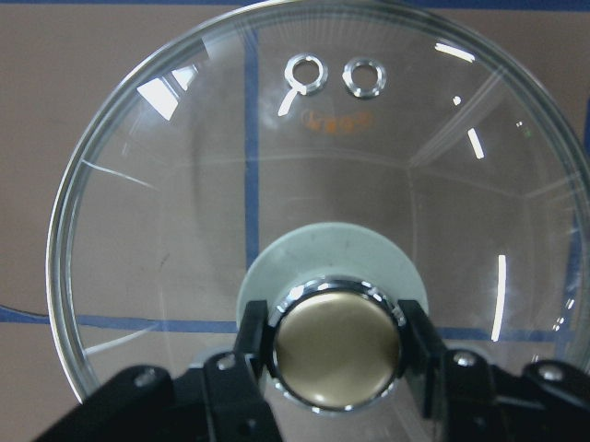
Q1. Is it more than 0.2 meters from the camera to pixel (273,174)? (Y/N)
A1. Y

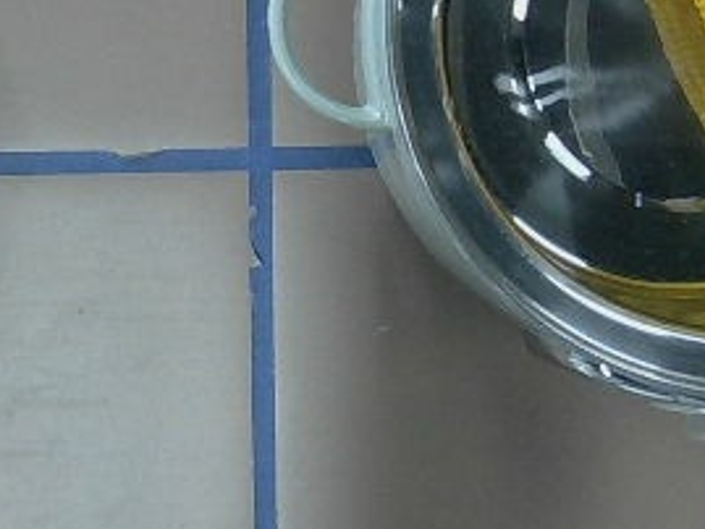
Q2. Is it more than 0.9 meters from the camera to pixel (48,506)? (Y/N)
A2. N

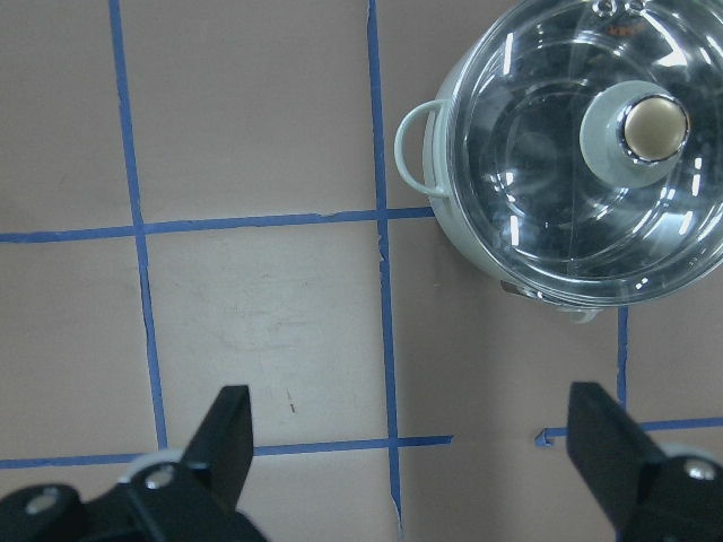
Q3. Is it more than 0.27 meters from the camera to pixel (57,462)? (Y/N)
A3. Y

